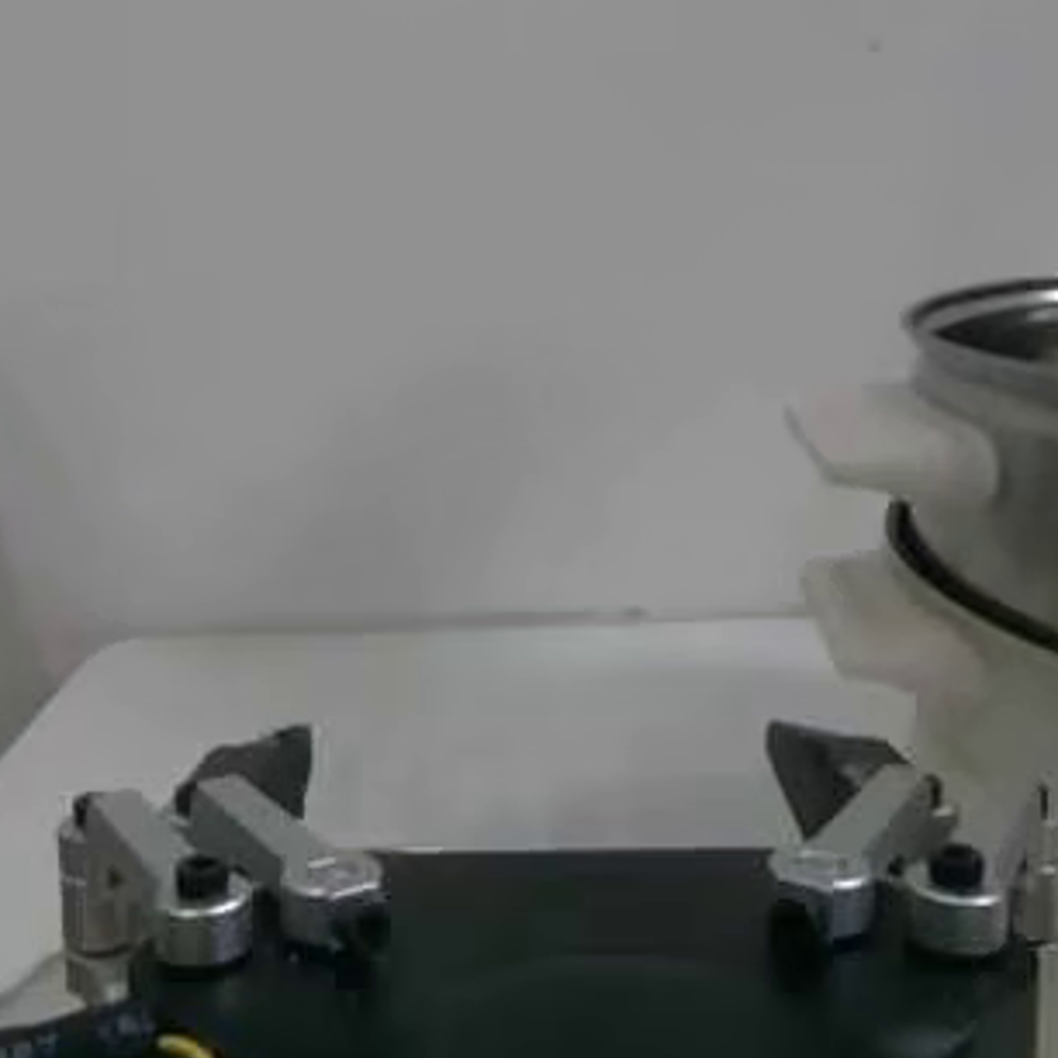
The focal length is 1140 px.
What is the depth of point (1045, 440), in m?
0.285
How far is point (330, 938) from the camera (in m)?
0.155
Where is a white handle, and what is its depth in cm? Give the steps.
Location: (883, 440)
Endpoints: (803, 444), (990, 444)
Size in pixels = 990 - 803 = 187 px
Physical size: about 5.1 cm
Depth = focal length * physical size / size in pixels = 1140 * 5.1 / 187 = 31.1 cm
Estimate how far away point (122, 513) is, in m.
0.696
